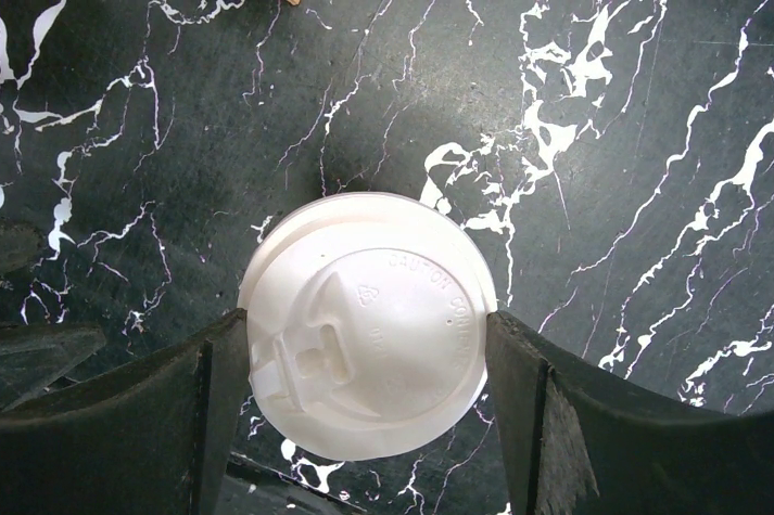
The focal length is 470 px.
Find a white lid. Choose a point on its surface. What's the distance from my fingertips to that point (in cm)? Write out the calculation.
Where the fingertips would meet: pixel (367, 320), depth ≈ 14.9 cm
White lid: pixel (367, 298), depth ≈ 14.3 cm
Forward = object depth - fingertip depth = 14.3 - 14.9 = -0.6 cm
Right of the fingertips ≈ 0.0 cm
Down from the fingertips ≈ -0.7 cm
Distance = sqrt(forward^2 + right^2 + down^2) = sqrt((-0.6)^2 + 0.0^2 + (-0.7)^2) = 0.9 cm
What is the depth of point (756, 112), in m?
0.225
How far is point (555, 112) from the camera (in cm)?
22.5
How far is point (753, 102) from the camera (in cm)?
22.4
